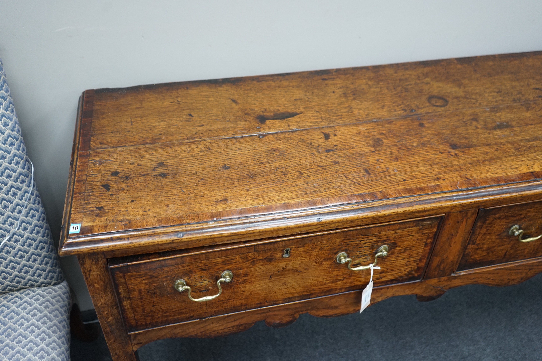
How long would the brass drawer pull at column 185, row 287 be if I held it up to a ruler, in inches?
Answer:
3.9 in
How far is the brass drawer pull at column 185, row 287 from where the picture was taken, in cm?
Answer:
113.9 cm
